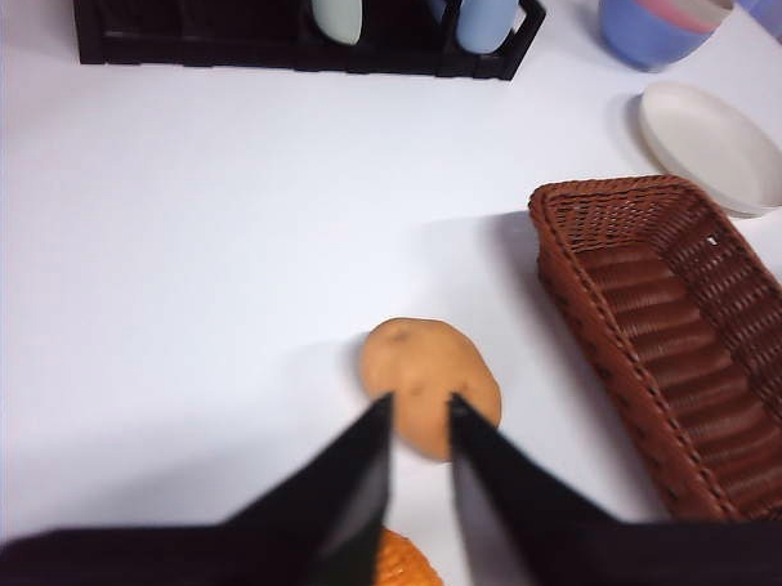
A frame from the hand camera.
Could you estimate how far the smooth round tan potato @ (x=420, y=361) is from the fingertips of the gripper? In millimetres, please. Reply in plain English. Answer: From the end effector fingertips to the smooth round tan potato @ (x=420, y=361) it is 179 mm.
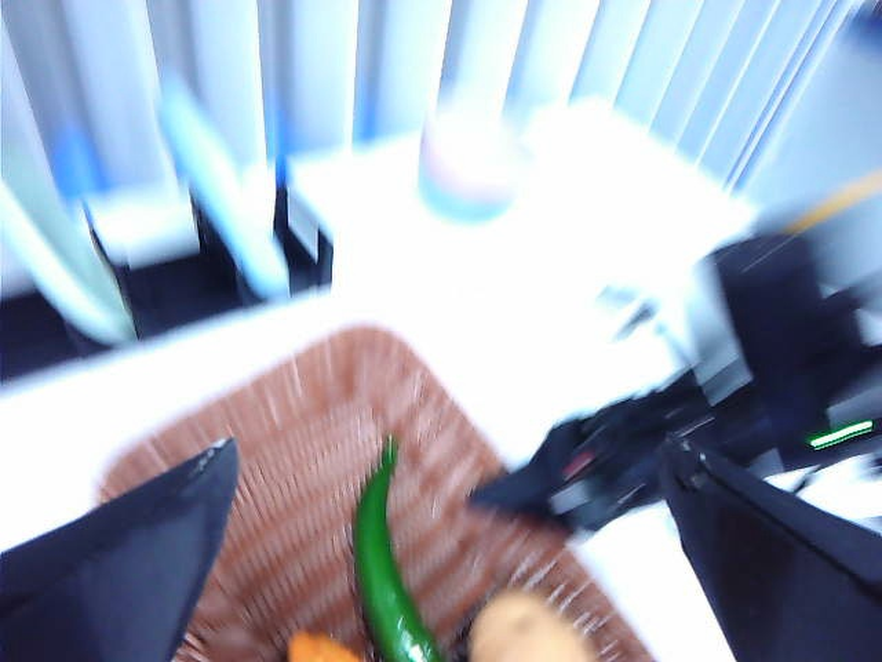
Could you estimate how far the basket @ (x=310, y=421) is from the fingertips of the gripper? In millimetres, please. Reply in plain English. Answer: From the end effector fingertips to the basket @ (x=310, y=421) it is 359 mm.
